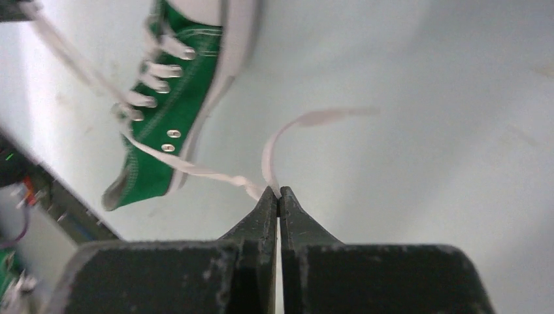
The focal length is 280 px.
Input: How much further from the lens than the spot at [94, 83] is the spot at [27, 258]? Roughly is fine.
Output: 0.35 meters
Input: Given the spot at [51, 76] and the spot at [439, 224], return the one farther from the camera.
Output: The spot at [51, 76]
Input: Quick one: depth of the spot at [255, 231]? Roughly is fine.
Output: 0.09 meters
